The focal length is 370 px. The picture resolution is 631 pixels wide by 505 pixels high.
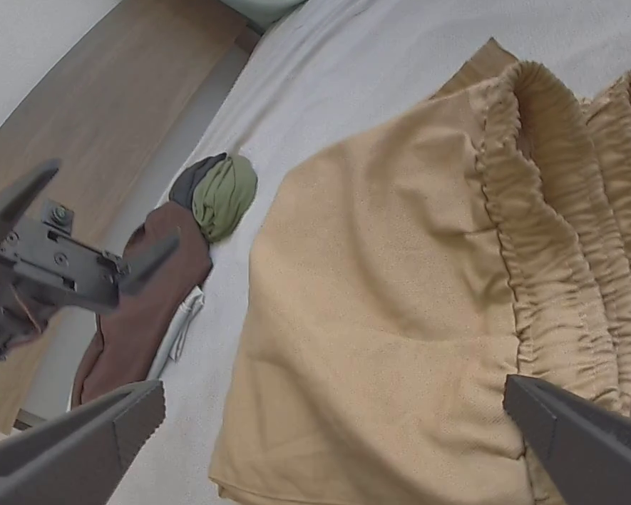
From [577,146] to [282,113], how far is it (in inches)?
18.83

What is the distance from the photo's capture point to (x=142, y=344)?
0.426m

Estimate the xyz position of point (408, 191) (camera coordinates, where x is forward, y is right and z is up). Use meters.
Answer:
(0.175, 0.046, 0.029)

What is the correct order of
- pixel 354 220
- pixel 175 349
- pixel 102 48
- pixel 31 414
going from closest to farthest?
1. pixel 354 220
2. pixel 175 349
3. pixel 31 414
4. pixel 102 48

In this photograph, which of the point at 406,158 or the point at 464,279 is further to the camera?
the point at 406,158

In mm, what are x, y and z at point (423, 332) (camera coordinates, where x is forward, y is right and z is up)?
(142, 42, -32)

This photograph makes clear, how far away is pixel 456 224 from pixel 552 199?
1.64 inches

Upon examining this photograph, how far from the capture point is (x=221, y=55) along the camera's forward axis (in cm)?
115.5

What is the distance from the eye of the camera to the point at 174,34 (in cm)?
106.1

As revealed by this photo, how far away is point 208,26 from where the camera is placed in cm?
113.7

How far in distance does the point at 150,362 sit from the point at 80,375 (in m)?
0.201

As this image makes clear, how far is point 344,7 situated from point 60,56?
34.00 inches

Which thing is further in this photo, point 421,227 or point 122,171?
point 122,171

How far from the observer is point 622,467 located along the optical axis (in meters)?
0.048

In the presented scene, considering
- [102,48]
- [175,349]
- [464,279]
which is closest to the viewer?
[464,279]

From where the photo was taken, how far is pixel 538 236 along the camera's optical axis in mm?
116

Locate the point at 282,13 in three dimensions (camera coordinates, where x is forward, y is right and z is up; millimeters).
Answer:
(1098, -119, 807)

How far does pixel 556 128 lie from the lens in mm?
109

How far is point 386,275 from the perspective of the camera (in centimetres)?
16.6

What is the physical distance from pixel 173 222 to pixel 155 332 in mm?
179

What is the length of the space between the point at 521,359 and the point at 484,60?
0.175 m

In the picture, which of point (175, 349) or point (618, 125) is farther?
point (175, 349)

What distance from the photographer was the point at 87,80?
2.925ft
